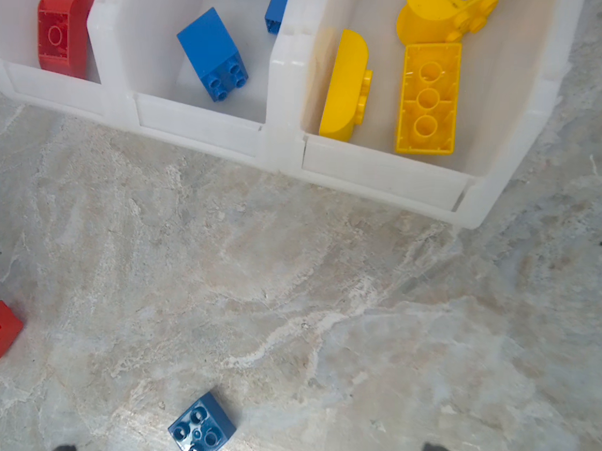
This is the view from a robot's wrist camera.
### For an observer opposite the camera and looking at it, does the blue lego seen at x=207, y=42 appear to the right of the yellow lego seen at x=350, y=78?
yes

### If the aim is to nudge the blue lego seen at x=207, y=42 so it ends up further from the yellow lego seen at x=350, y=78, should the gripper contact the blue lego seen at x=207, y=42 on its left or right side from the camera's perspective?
right

